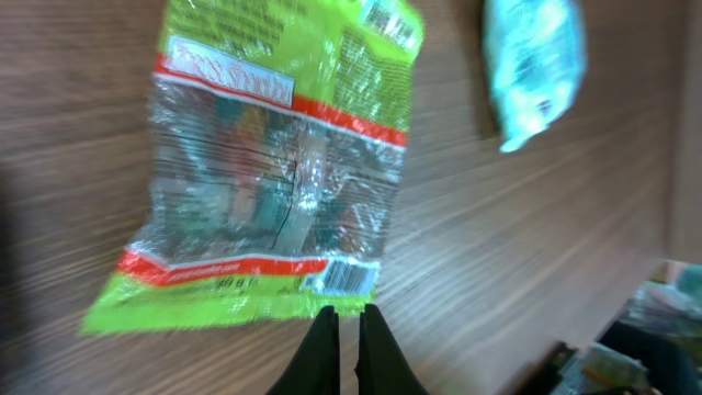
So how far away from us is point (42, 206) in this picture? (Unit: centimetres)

13.0

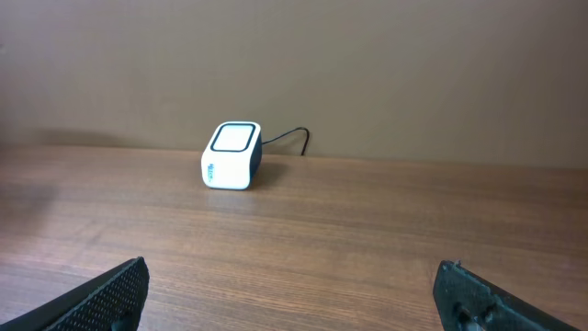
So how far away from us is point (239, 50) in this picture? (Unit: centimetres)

58.2

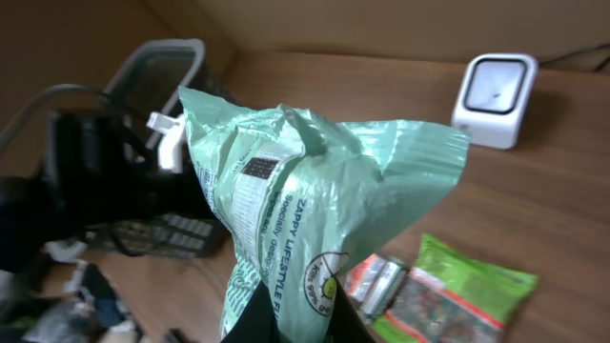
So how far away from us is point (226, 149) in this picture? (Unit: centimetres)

10.4

